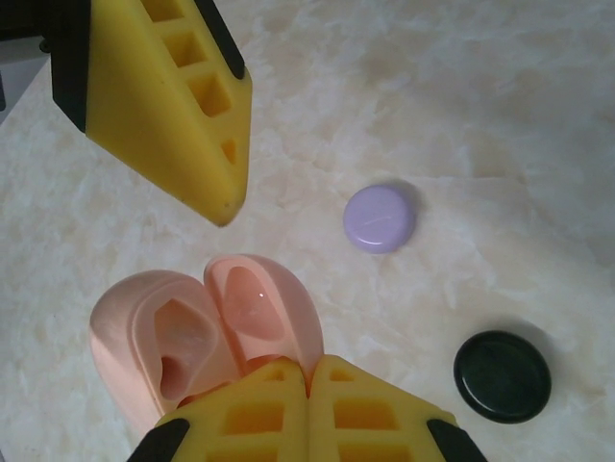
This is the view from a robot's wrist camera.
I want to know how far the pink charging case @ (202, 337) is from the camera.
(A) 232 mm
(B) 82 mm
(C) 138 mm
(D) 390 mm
(B)
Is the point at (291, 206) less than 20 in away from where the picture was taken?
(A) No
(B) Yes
(B)
